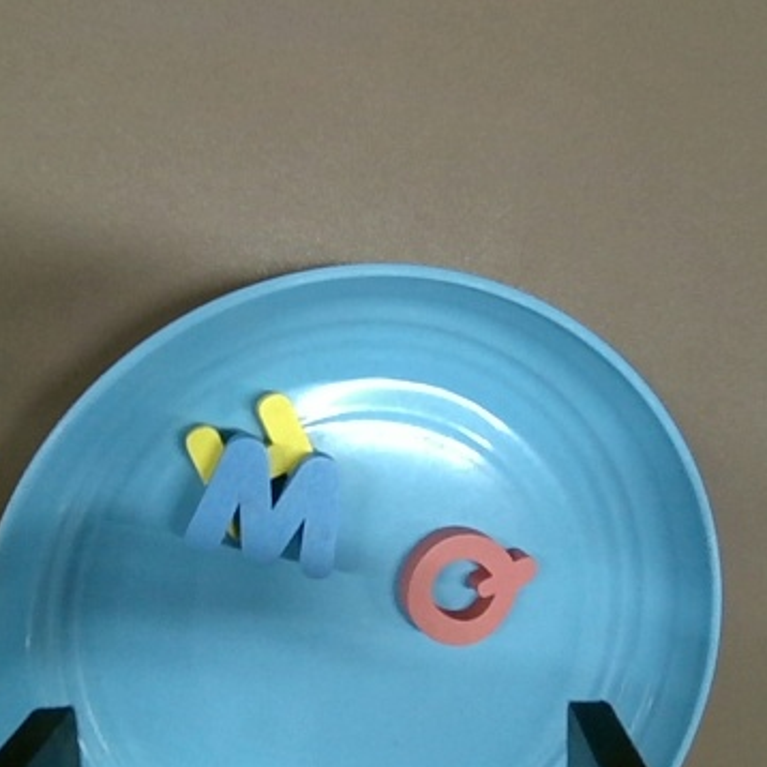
To bring the tool in line with the blue plate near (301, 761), nudge it left.
Along the tool axis, the blue plate sits beyond the tool tip by 6.5 cm.
From the wrist cam's viewpoint, getting the tool on the blue plate means going down.
